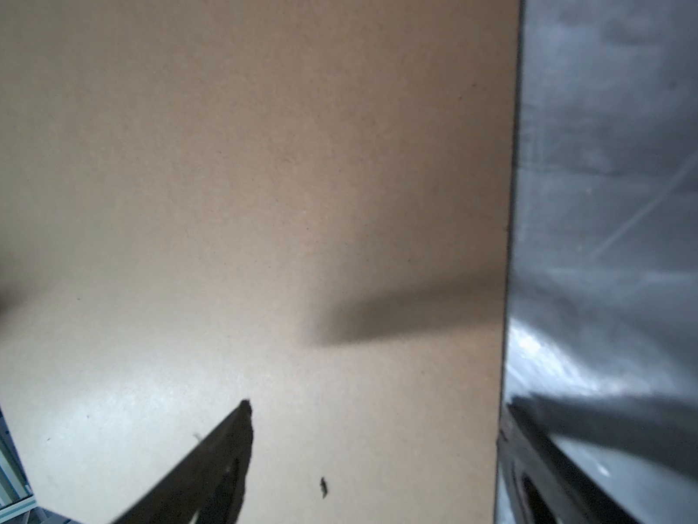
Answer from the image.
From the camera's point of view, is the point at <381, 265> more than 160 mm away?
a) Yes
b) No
b
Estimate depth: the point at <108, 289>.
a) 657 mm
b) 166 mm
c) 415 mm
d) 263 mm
b
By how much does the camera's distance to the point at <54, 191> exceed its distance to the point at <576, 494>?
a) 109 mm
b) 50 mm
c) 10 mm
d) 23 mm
a
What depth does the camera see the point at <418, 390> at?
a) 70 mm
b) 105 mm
b
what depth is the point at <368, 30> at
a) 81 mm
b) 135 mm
a
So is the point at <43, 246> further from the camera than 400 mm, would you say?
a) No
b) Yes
a
